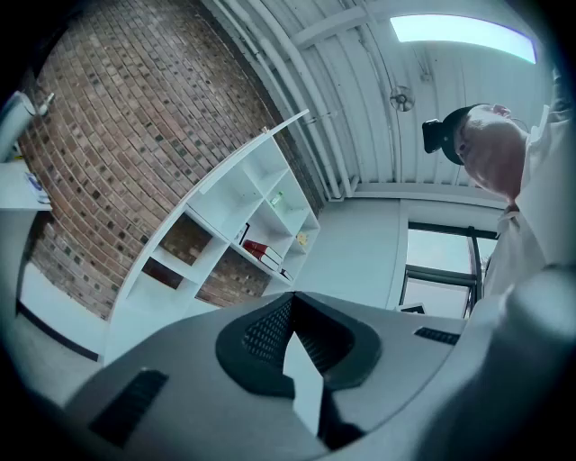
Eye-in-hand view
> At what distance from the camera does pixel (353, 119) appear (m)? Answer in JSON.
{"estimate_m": 1.189}
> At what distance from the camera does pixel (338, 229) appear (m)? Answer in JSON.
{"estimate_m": 1.638}
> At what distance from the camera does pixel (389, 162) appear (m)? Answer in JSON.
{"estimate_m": 1.357}
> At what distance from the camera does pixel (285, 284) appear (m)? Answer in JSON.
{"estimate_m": 1.154}
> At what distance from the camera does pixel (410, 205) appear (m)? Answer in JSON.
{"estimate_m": 1.297}
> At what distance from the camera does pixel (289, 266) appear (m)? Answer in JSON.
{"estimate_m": 1.230}
